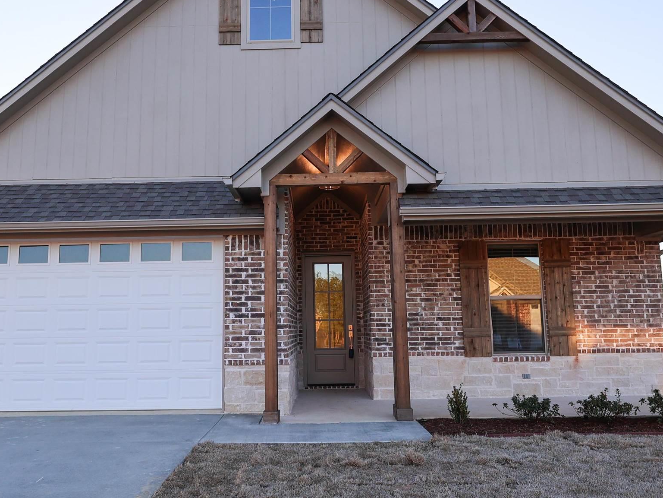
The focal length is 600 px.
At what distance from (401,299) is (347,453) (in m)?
2.55

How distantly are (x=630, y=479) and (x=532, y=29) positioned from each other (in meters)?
6.91

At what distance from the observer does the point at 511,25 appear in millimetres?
9624

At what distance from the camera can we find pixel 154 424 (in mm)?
7970

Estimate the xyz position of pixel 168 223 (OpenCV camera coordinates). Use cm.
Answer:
(-248, -39, 888)

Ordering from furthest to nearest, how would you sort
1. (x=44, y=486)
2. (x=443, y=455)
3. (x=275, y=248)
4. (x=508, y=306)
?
(x=508, y=306) > (x=275, y=248) > (x=443, y=455) > (x=44, y=486)

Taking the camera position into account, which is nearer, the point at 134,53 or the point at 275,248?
the point at 275,248

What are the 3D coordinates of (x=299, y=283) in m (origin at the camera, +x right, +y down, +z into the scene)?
(-0.67, 0.67, 11.96)

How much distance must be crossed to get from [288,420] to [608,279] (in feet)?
19.6

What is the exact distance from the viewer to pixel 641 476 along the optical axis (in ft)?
18.2

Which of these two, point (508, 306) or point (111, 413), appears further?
point (508, 306)

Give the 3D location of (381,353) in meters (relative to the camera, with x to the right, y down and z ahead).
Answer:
(0.83, 1.75, 10.09)

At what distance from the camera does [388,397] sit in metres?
10.0

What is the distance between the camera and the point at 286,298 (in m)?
9.43

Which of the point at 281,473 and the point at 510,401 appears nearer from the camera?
the point at 281,473

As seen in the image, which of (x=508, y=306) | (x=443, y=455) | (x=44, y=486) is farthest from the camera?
(x=508, y=306)

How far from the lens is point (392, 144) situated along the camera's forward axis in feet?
27.6

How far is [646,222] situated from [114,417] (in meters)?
8.89

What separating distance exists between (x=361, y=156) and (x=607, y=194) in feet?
12.3

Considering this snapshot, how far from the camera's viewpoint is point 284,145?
8.35m

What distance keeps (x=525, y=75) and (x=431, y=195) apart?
276cm

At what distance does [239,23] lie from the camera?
1106cm

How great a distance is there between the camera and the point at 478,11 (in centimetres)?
1000
